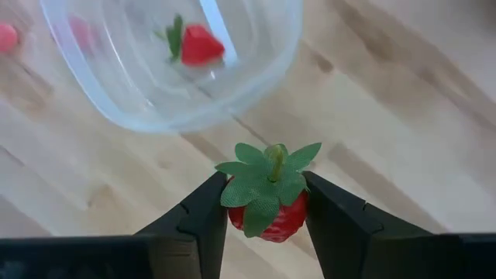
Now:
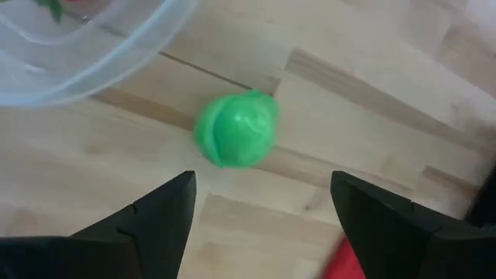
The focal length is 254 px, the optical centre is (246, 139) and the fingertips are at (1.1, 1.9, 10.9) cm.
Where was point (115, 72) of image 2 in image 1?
[203, 122]
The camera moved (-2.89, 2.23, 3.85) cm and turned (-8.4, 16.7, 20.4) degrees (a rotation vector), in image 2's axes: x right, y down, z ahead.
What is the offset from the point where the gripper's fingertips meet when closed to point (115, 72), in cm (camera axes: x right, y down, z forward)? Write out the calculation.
Same point in image 1: (203, 122)
Lens distortion: small
Without the rotation = (203, 122) rotated by (8.4, -16.7, -20.4) degrees = (110, 113)
Shift in y = 113 - 72 = 41 px
Pixels from centre = 113 - 139 = -26 px
Depth = (focal length * move down - pixels from centre * move ahead) / shift = (254 * 2.23 - (-26) * 3.85) / 41 = (566.42 - (-100.1)) / 41 = 666.52 / 41 = 16.3 cm
Right of the camera = (x - centre x) * depth / focal length = (115 - 246) * 16.3 / 254 = -8.4 cm
Down from the camera = (y - centre y) * depth / focal length = (72 - 139) * 16.3 / 254 = -4.3 cm
Offset = (right, down, depth) - fingertips = (-8.4, -4.3, 16.3) - (1.1, 1.9, 10.9) = (-9.5, -6.2, 5.4) cm
If I closed now, would that point be between the fingertips? no
